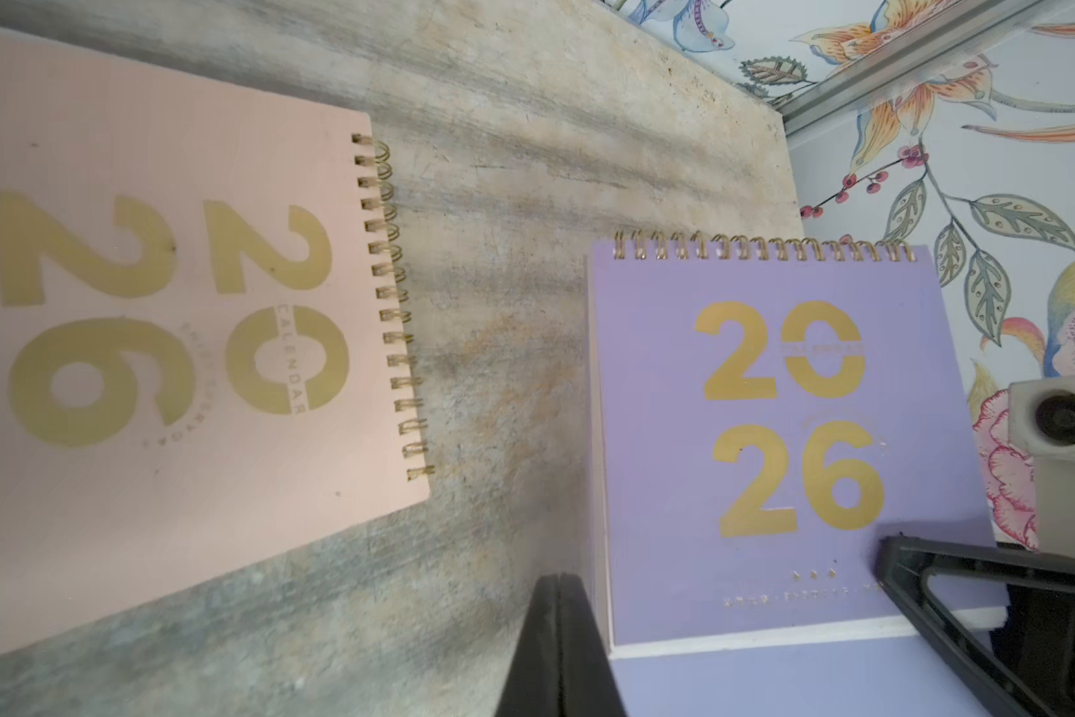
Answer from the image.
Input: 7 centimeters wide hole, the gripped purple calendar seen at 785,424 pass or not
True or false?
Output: False.
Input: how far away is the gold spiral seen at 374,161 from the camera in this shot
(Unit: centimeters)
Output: 18.1 centimeters.
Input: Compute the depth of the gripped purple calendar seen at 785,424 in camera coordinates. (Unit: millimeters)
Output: 159 millimeters.
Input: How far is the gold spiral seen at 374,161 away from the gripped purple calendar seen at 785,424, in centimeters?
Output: 18.8 centimeters.
